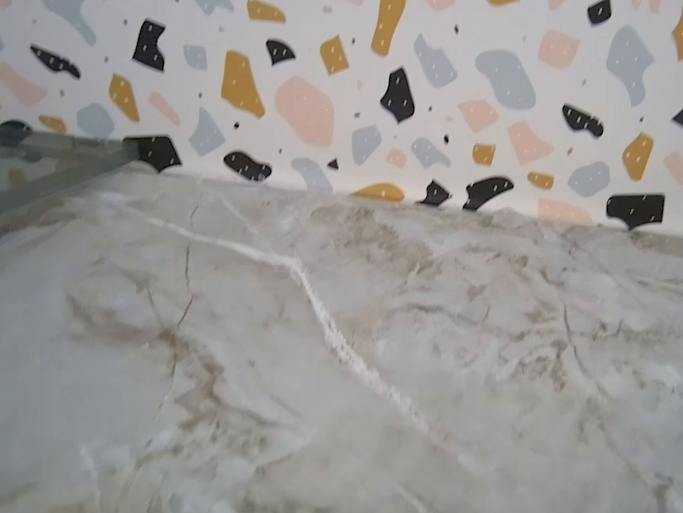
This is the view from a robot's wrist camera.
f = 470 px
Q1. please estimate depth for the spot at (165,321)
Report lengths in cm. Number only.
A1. 33.5

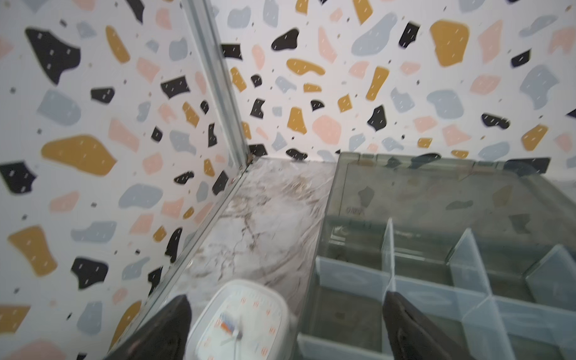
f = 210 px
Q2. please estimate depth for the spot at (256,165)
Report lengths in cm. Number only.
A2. 46.5

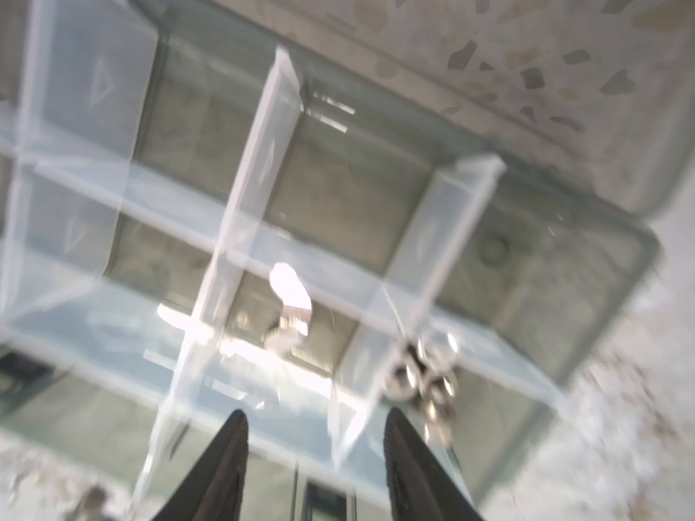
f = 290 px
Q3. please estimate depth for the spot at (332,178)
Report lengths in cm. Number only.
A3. 15.1

